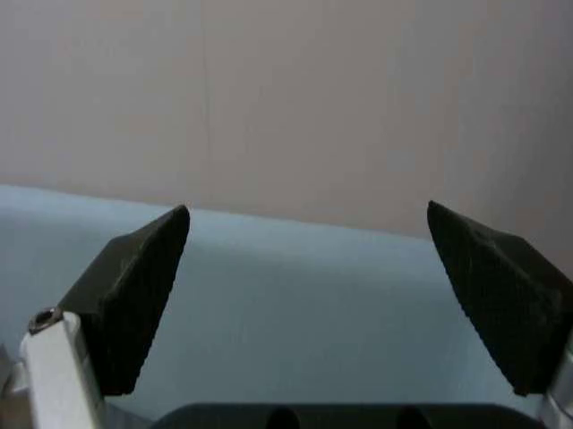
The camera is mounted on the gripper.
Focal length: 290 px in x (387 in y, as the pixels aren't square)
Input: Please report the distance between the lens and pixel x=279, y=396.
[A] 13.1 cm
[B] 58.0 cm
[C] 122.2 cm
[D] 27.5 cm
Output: B
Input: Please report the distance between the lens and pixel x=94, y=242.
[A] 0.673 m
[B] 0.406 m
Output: A
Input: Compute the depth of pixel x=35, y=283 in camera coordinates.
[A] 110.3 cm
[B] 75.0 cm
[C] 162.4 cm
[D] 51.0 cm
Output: B
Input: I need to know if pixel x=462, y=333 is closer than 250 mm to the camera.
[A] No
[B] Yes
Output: A
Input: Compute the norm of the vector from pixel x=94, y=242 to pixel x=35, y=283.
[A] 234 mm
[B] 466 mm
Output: A
